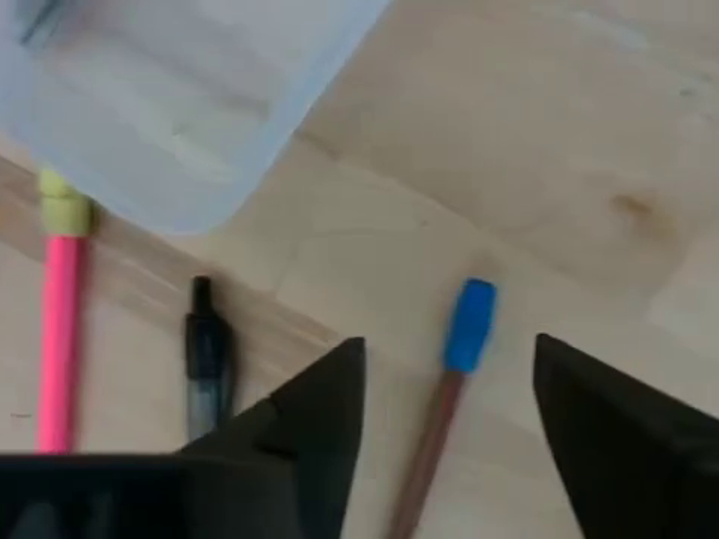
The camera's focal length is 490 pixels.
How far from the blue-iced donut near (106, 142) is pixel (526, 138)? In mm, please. Not in the image
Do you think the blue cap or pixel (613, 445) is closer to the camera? pixel (613, 445)
